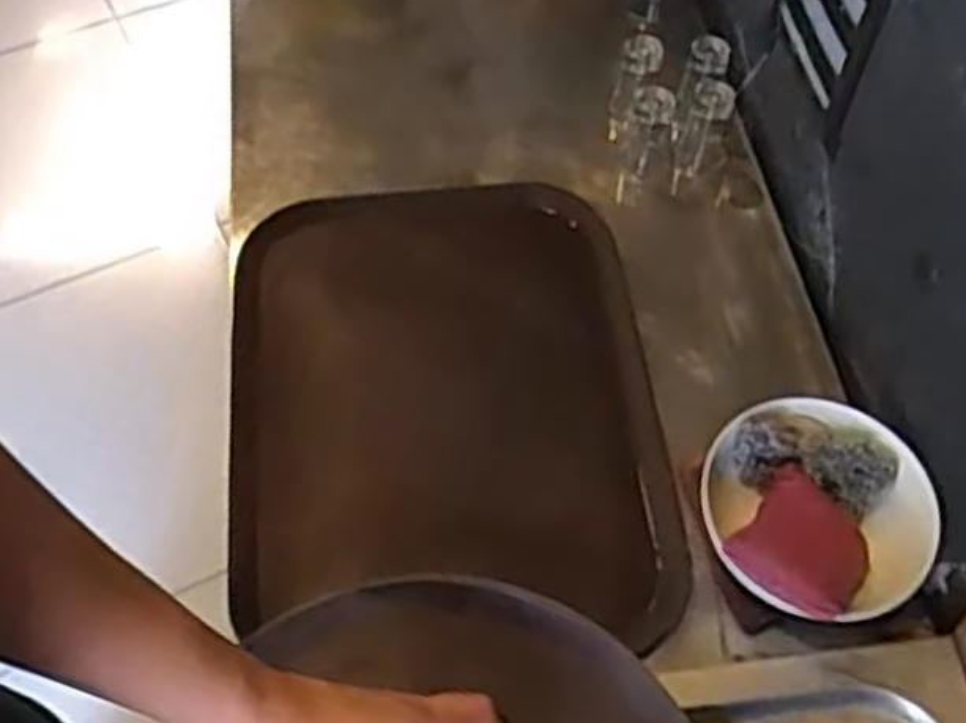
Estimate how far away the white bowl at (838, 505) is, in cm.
70.2
